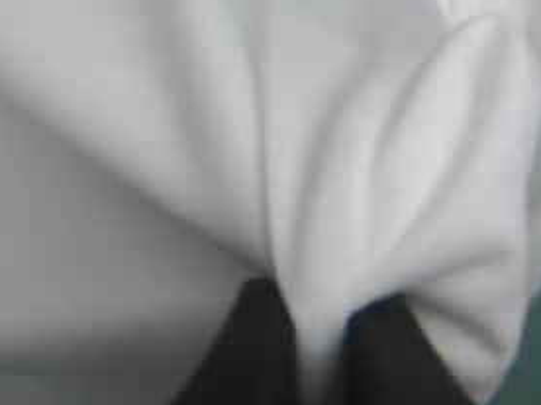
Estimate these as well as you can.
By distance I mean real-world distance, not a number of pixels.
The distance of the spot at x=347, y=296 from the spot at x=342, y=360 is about 0.8 centimetres.
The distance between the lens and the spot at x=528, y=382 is 33.2 centimetres.
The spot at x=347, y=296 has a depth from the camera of 11.2 centimetres.
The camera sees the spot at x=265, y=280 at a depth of 11.9 centimetres.
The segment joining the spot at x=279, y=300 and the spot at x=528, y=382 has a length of 24.1 centimetres.
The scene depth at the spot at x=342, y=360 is 10.7 centimetres.
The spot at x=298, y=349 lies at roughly 10.6 centimetres from the camera.
